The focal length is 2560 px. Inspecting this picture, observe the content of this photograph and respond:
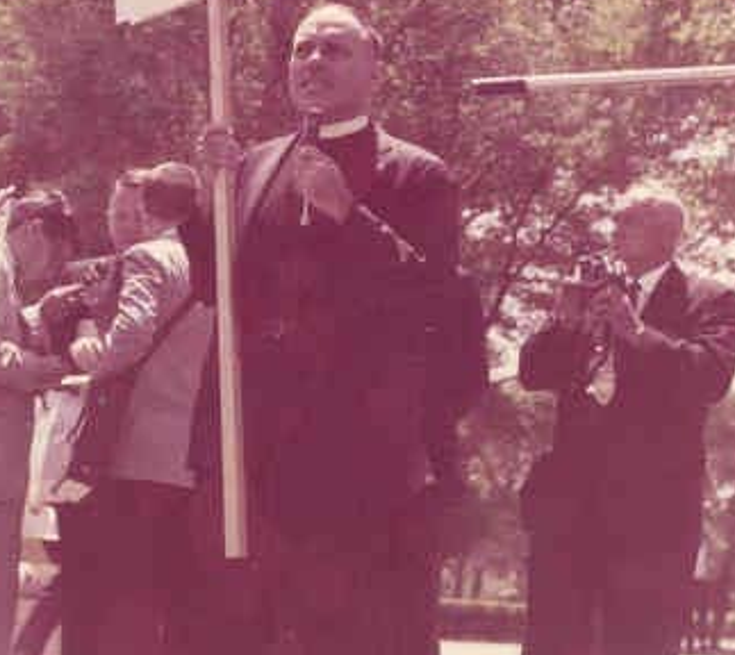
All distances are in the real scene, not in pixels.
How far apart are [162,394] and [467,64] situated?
27.9 metres

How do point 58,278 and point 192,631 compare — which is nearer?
point 192,631

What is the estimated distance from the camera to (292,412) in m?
6.57

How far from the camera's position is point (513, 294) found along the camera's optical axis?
4030 centimetres

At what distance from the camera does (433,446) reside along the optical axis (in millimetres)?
8661

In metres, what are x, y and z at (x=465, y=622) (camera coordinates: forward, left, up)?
(34.75, -1.32, -3.97)

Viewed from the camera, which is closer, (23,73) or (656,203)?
(656,203)

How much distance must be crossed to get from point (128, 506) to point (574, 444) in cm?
158

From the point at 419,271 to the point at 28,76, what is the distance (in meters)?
30.7

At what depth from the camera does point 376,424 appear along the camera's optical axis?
6.52 meters

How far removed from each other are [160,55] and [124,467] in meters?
26.8

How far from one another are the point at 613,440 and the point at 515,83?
2.41 metres

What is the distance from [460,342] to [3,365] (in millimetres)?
1662

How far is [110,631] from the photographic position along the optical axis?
8.86m

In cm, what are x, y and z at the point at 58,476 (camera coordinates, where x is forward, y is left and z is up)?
(997, 120, -58)

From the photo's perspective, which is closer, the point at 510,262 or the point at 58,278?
the point at 58,278

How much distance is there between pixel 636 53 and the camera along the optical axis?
4161cm

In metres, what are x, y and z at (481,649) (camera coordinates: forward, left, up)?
(26.13, -1.15, -3.26)

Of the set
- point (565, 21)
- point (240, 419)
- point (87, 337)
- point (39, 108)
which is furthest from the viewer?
point (565, 21)

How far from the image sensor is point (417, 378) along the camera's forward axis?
261 inches

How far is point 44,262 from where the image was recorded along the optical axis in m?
9.14

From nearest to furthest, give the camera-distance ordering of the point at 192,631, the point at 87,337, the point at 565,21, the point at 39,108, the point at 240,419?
the point at 240,419 → the point at 192,631 → the point at 87,337 → the point at 39,108 → the point at 565,21

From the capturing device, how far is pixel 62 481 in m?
9.27
